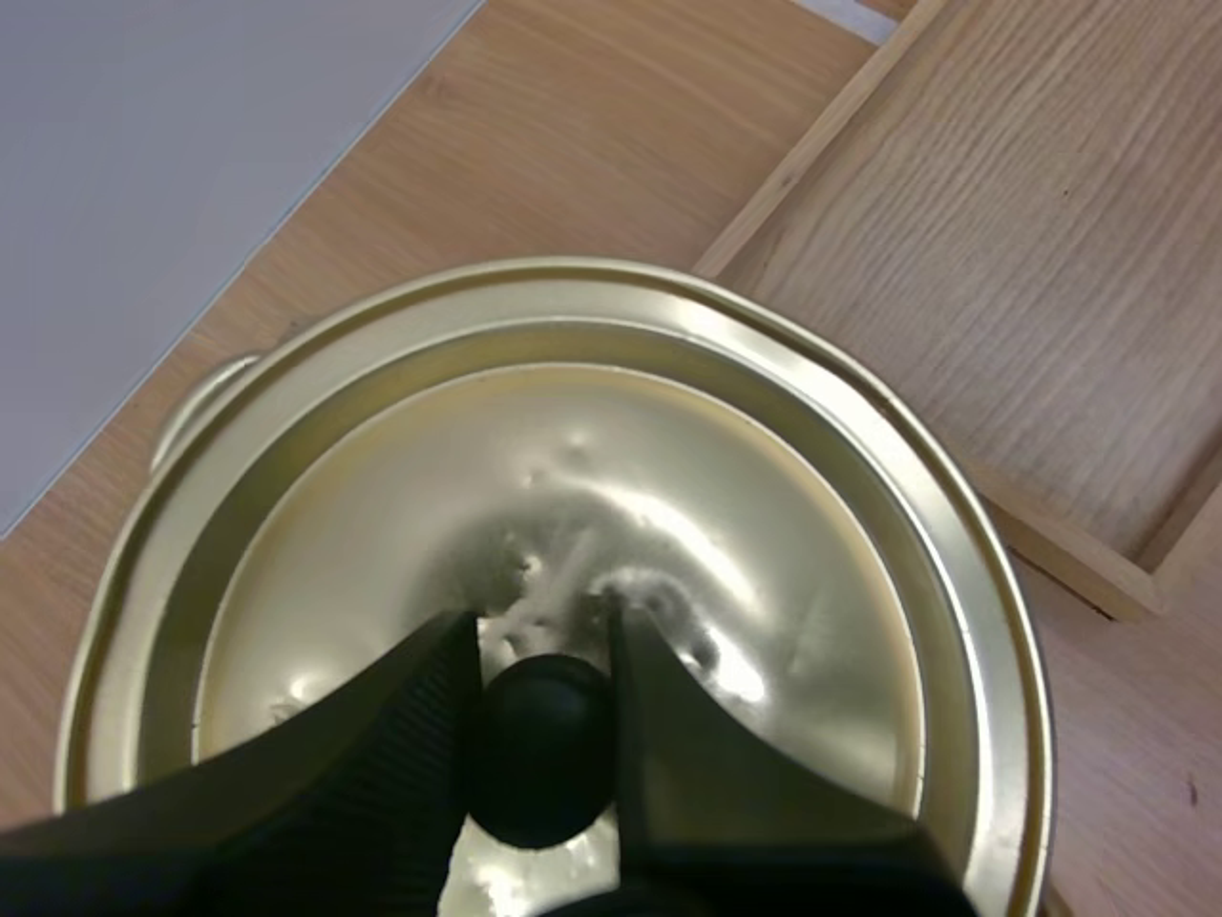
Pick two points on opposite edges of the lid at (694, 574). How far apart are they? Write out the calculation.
Actual span: about 15.5 cm
Opposite edges: (136, 510), (1023, 613)
Apparent span = sqrt((1023 - 136)^2 + (613 - 510)^2) = 893 px
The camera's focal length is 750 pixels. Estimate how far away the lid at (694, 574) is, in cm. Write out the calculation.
Depth = focal length * actual span / apparent span = 750 * 15.5 / 893 = 13.0 cm
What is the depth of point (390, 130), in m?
0.284
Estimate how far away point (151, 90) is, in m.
0.304
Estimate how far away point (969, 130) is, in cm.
24.3
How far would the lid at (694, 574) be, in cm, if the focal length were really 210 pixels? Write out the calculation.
Depth = focal length * actual span / apparent span = 210 * 15.5 / 893 = 3.6 cm
